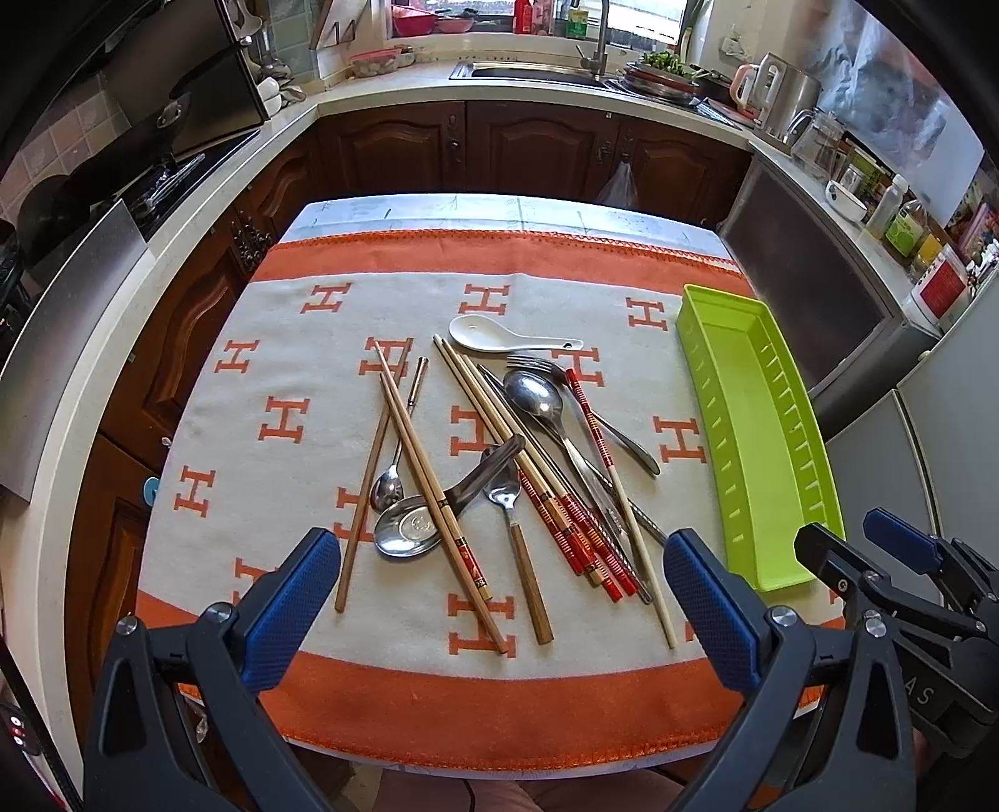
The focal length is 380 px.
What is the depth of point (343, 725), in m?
0.189
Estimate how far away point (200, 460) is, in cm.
27.7
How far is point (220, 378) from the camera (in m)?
0.319
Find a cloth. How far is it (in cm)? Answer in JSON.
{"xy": [350, 687], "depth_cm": 20.5}
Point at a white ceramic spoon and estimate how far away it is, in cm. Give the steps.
Position in the image: (499, 333)
Opposite edges: (449, 329), (579, 349)
Size in the image = sqrt((579 - 449)**2 + (349 - 329)**2) = 132 px
Real size ~ 12.3 cm
Depth = focal length * real size / size in the image = 380 * 12.3 / 132 = 35.4 cm
